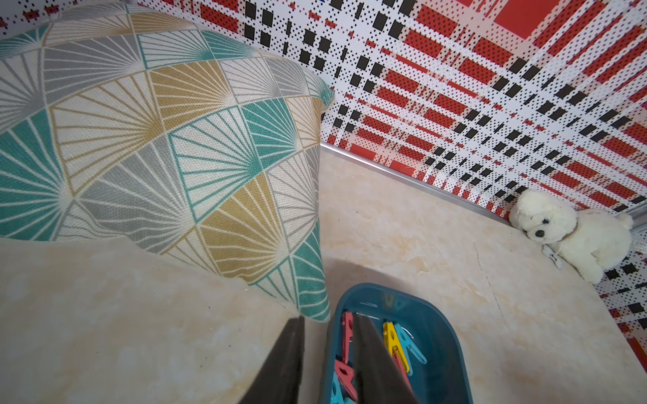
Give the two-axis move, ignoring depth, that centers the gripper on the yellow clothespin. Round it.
9 centimeters to the right; 21 centimeters down
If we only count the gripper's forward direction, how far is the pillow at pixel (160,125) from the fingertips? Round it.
about 13 centimeters
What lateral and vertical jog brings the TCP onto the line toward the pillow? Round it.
14 centimeters to the left; 5 centimeters up
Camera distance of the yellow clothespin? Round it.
about 32 centimeters
